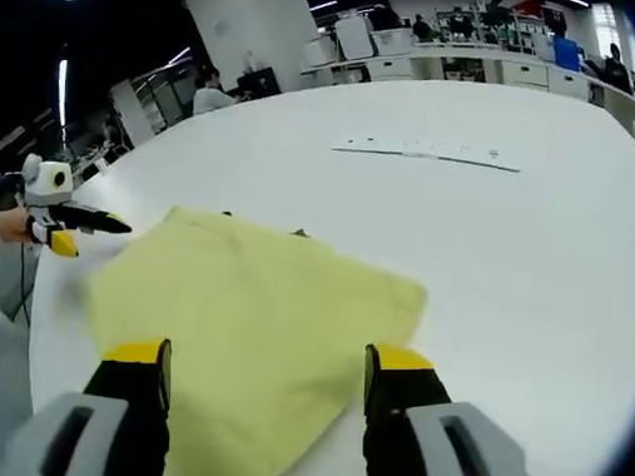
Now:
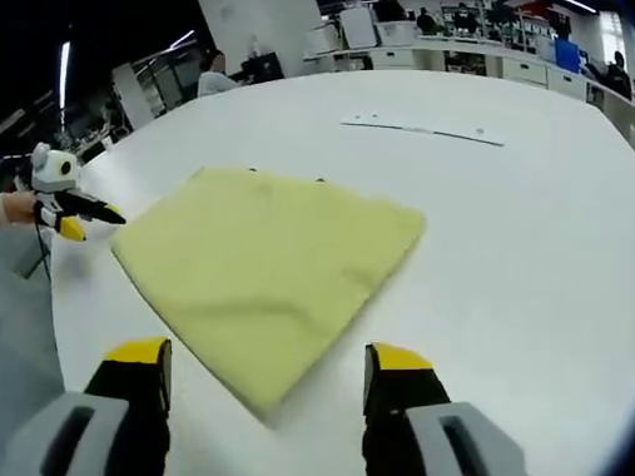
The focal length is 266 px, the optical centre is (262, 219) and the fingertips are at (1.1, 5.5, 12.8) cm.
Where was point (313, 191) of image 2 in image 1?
[292, 247]
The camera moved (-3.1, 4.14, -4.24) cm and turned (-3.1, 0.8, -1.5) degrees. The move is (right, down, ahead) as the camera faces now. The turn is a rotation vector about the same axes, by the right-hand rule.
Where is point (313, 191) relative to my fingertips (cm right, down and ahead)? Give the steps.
In image 1: (292, 247)
Lens distortion: small
Without the rotation = (292, 247) rotated by (3.1, -0.8, 1.5) degrees = (288, 233)
Parallax in y = 233 − 191 = 42 px
Pixels from centre = 233 − 219 = 14 px
Depth = (focal length × move down − pixels from centre × move ahead) ÷ parallax = (266 × 4.14 − 14 × (-4.24)) ÷ 42 = (1101.24 − (-59.36)) ÷ 42 = 1160.6 ÷ 42 = 27.6 cm
Right of the camera = (x − centre x) × depth ÷ focal length = (313 − 262) × 27.6 ÷ 266 = 5.3 cm
Down from the camera = (y − centre y) × depth ÷ focal length = (191 − 219) × 27.6 ÷ 266 = -2.9 cm
From the fingertips = (right, down, depth) − fingertips = (5.3, -2.9, 27.6) − (1.1, 5.5, 12.8) = (4.2, -8.4, 14.8) cm
If I closed now, would that point be between the fingertips? no
